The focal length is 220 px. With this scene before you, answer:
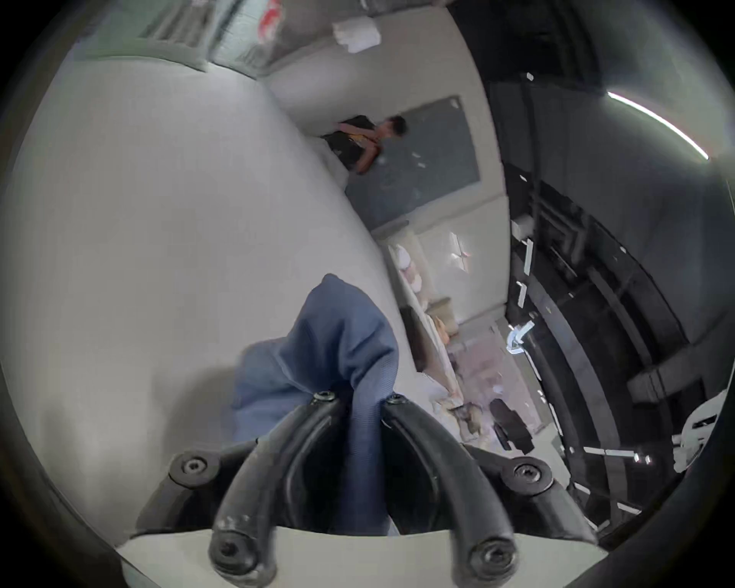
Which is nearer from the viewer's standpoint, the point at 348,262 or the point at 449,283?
the point at 348,262

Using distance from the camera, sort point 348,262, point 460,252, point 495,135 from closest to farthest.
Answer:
point 348,262 → point 495,135 → point 460,252

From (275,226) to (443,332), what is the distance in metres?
5.398

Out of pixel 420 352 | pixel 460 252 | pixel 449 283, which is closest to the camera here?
pixel 420 352

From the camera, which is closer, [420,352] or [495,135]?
[420,352]

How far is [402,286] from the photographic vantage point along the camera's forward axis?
2613mm

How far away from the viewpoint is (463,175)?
2819 mm

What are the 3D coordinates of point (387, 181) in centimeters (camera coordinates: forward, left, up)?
(280.0, -28.0, 158.1)

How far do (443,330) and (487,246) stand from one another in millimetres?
2314

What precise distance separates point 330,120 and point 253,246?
2.654 meters

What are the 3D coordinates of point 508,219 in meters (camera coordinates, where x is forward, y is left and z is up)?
(3.476, -2.699, 1.424)

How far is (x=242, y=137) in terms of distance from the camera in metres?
0.360

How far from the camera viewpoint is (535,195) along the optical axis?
2.261m

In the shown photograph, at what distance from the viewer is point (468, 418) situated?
5888mm

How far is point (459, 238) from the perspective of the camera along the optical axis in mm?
3701

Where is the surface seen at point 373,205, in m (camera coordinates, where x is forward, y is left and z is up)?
(3.055, -0.085, 1.305)

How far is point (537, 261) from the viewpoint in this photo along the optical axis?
3.764 meters

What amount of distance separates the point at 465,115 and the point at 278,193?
10.373 ft

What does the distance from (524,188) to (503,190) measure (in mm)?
531

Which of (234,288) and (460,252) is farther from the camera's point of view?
(460,252)

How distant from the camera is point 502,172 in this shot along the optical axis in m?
2.777

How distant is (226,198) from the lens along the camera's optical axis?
0.270 metres

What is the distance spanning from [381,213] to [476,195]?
64.33 inches
